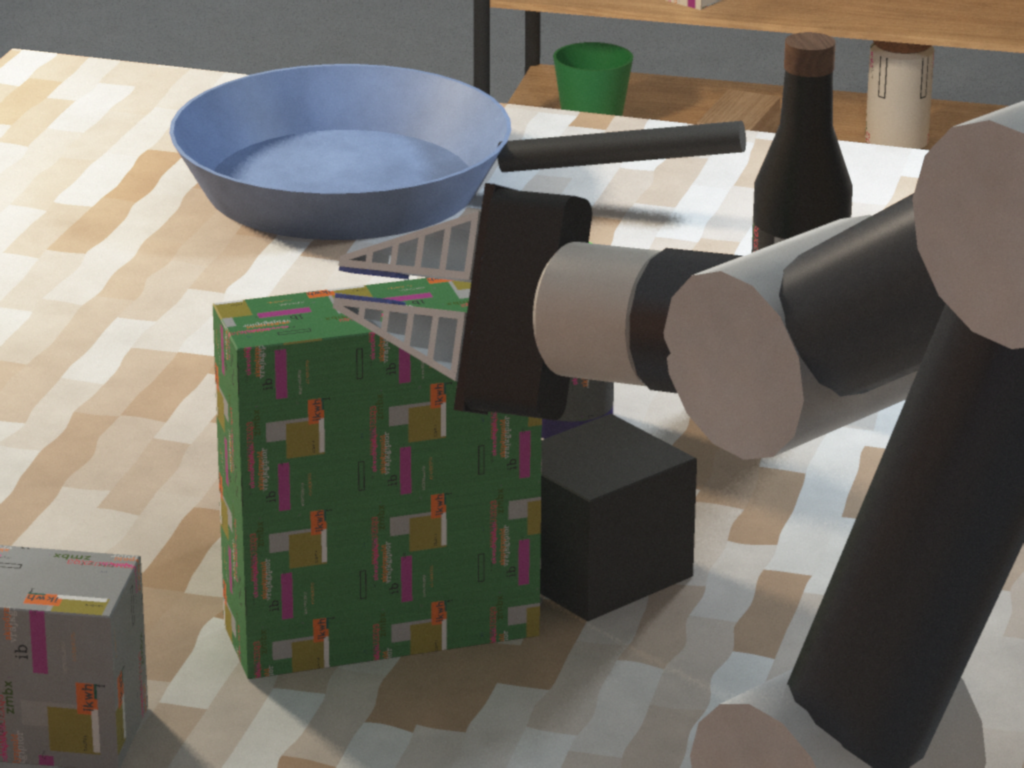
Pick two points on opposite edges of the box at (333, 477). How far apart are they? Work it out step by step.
Actual size ≈ 17.0 cm
Edges: (219, 482), (540, 470)
Size in the image = √((540 - 219)² + (482 - 470)²) = 321 px
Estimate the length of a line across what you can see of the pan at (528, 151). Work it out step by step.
Actual size ≈ 39.4 cm
Edges: (177, 151), (744, 151)
Size in the image = 744 - 177 = 567 px
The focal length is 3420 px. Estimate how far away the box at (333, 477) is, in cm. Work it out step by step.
Distance = focal length × actual size / size in the image = 3420 × 17.0 / 321 = 181.1 cm
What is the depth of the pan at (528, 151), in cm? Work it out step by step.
Distance = focal length × actual size / size in the image = 3420 × 39.4 / 567 = 237.7 cm
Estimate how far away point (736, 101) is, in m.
3.675
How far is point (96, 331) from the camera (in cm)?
220.4
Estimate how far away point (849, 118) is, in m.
3.727
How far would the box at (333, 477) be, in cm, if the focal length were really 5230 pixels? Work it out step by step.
Distance = focal length × actual size / size in the image = 5230 × 17.0 / 321 = 277.0 cm
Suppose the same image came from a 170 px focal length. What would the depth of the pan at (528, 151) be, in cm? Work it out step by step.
Distance = focal length × actual size / size in the image = 170 × 39.4 / 567 = 11.8 cm
